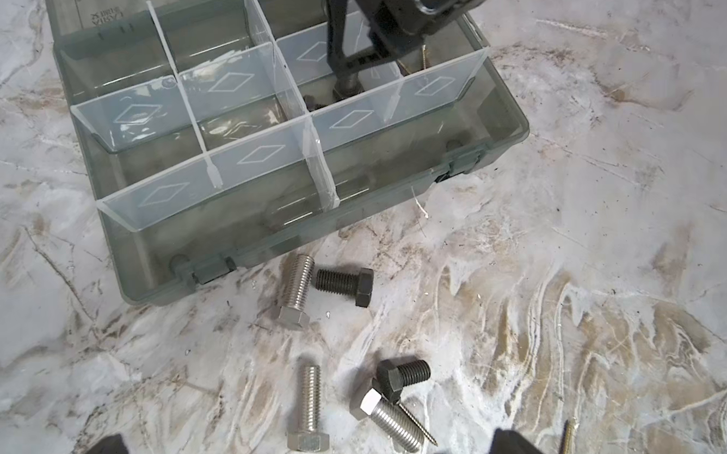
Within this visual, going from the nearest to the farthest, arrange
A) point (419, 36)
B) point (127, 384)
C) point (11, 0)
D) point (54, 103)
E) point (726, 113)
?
point (419, 36) < point (127, 384) < point (54, 103) < point (11, 0) < point (726, 113)

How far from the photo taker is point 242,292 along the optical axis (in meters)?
0.26

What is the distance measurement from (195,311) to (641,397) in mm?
328

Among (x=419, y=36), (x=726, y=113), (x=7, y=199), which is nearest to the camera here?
(x=419, y=36)

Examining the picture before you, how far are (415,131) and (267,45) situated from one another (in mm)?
137

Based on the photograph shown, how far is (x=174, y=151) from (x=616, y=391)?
0.37 m

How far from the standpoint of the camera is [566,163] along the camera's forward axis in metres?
0.34

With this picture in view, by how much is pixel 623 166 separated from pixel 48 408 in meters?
0.48

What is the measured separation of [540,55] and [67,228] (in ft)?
1.41

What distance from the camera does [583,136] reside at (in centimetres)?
35.6

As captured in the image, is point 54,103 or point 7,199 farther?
point 54,103

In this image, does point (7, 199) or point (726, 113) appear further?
point (726, 113)

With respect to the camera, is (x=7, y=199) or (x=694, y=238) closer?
(x=7, y=199)

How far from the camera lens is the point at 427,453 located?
252 millimetres

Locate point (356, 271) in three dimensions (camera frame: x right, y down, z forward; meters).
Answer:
(-0.008, 0.033, 0.282)

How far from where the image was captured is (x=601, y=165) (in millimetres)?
349

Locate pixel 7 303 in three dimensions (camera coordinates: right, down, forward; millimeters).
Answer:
(-256, 51, 228)

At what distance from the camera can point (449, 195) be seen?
316 millimetres

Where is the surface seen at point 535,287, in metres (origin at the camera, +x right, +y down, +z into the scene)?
(0.129, 0.045, 0.304)

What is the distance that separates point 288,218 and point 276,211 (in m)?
0.01

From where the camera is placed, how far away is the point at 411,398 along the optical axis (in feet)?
0.86

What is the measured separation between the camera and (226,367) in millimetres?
244

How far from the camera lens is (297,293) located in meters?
0.25
